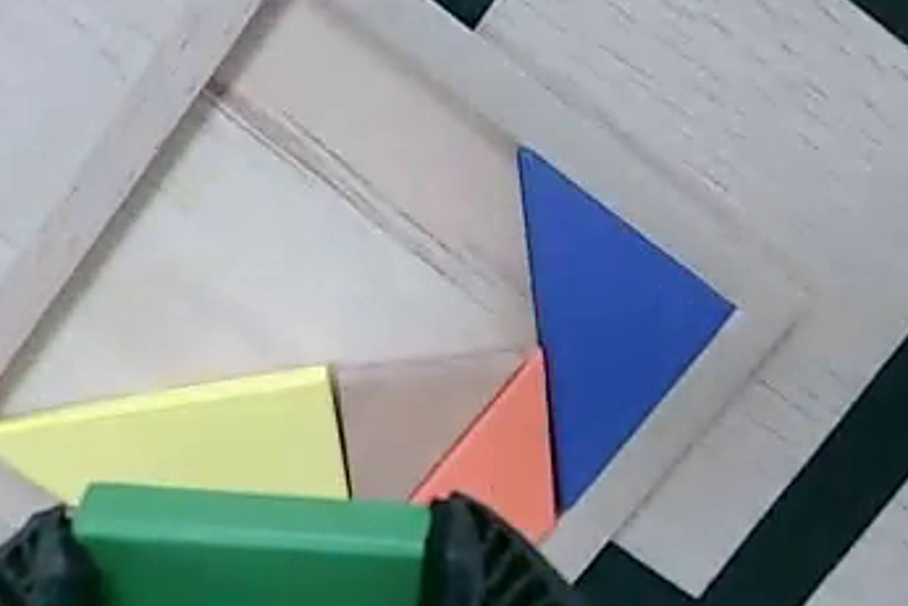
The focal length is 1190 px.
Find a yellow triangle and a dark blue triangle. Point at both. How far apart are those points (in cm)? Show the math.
Yellow triangle: pixel (182, 431), depth ≈ 21.7 cm
Dark blue triangle: pixel (612, 310), depth ≈ 21.3 cm
Offset across the image ≈ 8.0 cm
Depth offset = 21.7 - 21.3 = 0.4 cm
Total distance = √(offset across the image² + depth offset²) = √(8.0² + 0.4²) = 8.0 cm
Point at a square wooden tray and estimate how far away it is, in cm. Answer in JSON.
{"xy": [119, 166], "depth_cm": 20.8}
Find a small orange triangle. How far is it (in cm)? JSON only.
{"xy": [497, 460], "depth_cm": 21.8}
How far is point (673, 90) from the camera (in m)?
0.21
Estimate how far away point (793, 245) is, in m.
0.22
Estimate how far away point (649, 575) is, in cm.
23.4
